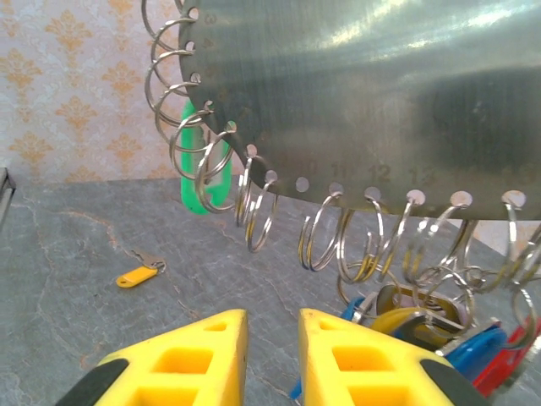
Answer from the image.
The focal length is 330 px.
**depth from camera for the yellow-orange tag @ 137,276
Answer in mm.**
367

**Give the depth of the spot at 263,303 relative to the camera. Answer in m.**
0.369

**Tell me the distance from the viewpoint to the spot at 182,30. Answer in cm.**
9.8

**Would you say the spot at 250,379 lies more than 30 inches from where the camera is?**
No

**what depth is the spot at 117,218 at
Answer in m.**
0.469

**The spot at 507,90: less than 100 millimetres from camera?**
Yes

